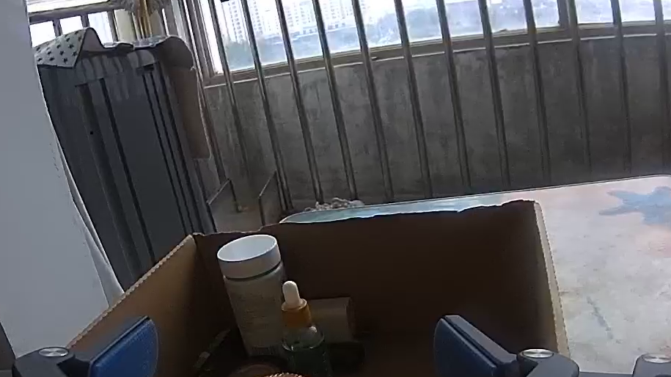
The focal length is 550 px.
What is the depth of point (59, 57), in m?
1.168
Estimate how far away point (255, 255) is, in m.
0.457
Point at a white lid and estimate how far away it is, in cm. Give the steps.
Position in the image: (254, 254)
Edges: (219, 263), (279, 248)
Apparent size = √((279 − 219)² + (263 − 248)²) = 62 px
Physical size ≈ 5.2 cm
Depth = focal length × physical size / apparent size = 550 × 5.2 / 62 = 46.1 cm
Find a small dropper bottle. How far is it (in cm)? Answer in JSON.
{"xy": [307, 357], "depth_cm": 42.9}
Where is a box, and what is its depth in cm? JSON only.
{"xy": [478, 264], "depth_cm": 45.2}
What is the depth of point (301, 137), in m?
2.145
